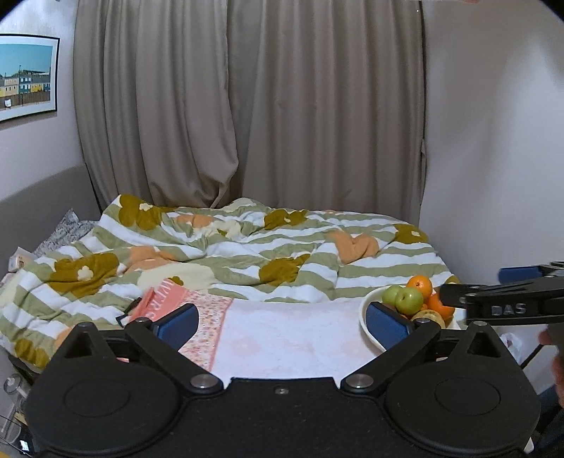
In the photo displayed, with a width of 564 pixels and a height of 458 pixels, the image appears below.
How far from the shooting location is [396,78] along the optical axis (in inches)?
46.10

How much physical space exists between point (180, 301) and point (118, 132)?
4.435 feet

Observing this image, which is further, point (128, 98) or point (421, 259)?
point (128, 98)

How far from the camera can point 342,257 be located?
1.02 m

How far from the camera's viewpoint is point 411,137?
133.3 centimetres

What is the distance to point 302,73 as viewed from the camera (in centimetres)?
122.0

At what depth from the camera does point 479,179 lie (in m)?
0.87

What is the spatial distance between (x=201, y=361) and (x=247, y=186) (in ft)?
4.17

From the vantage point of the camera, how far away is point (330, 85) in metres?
1.23

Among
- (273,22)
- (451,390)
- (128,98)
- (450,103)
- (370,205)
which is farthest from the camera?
(370,205)

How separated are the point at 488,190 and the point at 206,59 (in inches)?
59.04

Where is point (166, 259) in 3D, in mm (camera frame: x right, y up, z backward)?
(-473, -58, -999)

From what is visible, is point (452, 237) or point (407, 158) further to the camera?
point (407, 158)

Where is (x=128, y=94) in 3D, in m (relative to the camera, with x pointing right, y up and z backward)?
(-0.914, 0.894, -1.176)

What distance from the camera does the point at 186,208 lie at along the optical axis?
4.780 ft

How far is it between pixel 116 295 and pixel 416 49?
74.51 inches

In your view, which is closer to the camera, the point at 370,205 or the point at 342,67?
the point at 342,67

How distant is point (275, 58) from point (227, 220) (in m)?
0.94

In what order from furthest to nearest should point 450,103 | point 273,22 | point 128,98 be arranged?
point 128,98, point 273,22, point 450,103

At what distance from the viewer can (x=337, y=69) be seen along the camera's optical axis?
118.9 cm

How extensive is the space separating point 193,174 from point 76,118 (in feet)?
3.24

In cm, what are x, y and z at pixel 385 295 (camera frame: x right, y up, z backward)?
(20.7, -10.1, -49.9)

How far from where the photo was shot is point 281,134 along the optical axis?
4.676 ft
